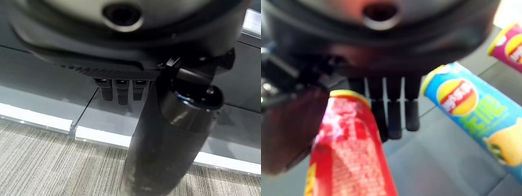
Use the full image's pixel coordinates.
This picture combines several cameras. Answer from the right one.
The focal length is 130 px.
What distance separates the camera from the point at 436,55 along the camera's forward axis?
57mm

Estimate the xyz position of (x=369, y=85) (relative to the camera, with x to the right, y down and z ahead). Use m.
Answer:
(-0.021, -0.011, 0.114)

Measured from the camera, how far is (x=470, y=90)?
0.155 metres

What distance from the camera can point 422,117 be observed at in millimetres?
321

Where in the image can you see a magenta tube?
(511, 44)

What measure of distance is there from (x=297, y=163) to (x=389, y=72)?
74mm

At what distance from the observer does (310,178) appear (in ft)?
0.223

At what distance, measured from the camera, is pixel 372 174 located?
0.230ft

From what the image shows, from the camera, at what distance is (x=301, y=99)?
0.057m

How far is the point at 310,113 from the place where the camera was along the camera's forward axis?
64 millimetres

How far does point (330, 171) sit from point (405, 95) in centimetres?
8.6

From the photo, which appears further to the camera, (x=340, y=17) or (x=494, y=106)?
(x=494, y=106)

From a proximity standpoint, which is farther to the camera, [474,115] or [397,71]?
[474,115]

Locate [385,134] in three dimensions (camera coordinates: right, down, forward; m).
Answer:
(-0.006, 0.036, 0.122)

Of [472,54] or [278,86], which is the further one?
[472,54]

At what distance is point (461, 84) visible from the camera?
16.0 centimetres

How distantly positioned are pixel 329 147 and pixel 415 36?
2.98 inches
